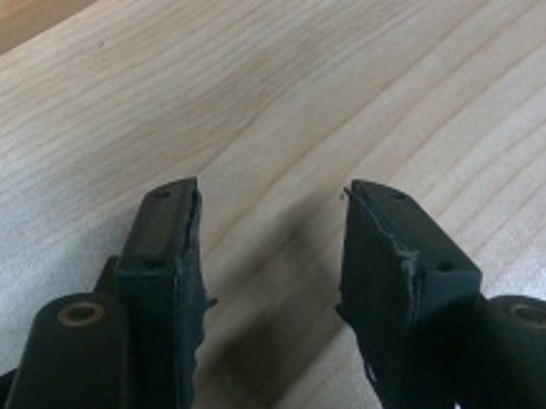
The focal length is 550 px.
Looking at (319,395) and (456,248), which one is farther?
(319,395)

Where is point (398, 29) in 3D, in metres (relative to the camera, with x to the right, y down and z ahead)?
(0.030, -0.043, 0.137)

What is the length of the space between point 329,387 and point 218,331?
0.081ft

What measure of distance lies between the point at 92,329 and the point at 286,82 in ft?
0.269

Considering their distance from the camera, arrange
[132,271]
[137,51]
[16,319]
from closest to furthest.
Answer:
[132,271], [16,319], [137,51]

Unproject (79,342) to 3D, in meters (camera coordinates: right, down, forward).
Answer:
(-0.023, 0.016, 0.063)

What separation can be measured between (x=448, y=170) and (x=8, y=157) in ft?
0.323

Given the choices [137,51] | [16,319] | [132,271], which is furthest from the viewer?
[137,51]

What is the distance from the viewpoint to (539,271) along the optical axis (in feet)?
0.396

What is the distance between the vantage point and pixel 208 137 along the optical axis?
0.124 meters

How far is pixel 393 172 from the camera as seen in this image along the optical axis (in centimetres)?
12.5

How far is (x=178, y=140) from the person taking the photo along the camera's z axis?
12.3 centimetres

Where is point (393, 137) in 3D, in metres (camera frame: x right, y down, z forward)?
(0.027, -0.015, 0.128)

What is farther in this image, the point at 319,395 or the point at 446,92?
the point at 446,92

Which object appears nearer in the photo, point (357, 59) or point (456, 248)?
point (456, 248)

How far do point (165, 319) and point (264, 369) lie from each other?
0.143ft

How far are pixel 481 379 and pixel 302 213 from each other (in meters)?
0.058

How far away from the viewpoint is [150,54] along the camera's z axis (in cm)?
12.9

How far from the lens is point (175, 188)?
0.094 m

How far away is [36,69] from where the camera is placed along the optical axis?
0.411 ft

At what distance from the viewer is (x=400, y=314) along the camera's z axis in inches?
2.98

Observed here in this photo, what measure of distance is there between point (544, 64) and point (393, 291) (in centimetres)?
8.8

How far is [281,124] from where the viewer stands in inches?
4.97
